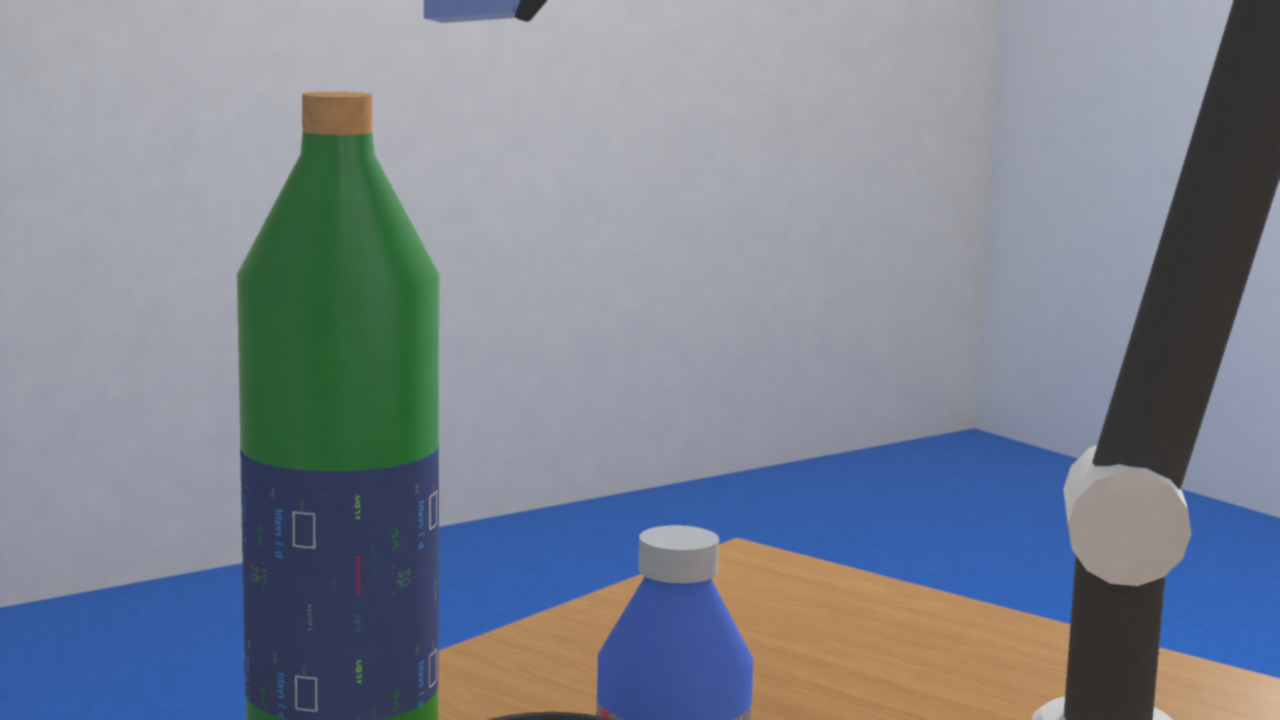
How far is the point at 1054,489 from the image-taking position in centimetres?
464.5

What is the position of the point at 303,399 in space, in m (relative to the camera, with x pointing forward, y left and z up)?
(0.808, 0.142, -0.017)

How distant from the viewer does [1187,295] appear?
0.813 metres

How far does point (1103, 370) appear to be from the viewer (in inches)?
190.35

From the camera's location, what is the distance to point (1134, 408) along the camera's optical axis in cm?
83.0

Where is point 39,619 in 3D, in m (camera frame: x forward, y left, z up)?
(3.604, 1.132, -0.489)

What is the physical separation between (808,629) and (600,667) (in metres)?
0.377

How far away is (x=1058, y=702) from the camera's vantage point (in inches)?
35.27

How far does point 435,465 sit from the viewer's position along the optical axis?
851mm

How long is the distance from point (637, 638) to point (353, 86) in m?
3.309

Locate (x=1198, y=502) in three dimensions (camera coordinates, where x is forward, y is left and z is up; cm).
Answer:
(456.6, -133.4, -34.0)

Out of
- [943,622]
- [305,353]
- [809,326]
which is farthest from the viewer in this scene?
[809,326]

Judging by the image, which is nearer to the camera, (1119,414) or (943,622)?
(1119,414)

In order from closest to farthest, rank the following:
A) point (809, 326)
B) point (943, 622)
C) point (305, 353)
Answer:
point (305, 353) → point (943, 622) → point (809, 326)

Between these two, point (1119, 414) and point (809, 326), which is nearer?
point (1119, 414)

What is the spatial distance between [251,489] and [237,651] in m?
2.737

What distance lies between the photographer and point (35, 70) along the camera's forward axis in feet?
11.514

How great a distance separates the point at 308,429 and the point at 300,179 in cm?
10.7

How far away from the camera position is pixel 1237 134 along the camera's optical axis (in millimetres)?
796

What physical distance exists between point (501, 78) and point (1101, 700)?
3.378 m

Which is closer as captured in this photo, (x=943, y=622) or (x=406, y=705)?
(x=406, y=705)

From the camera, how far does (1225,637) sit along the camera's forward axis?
366.8 centimetres

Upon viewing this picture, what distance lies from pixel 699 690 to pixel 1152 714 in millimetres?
270
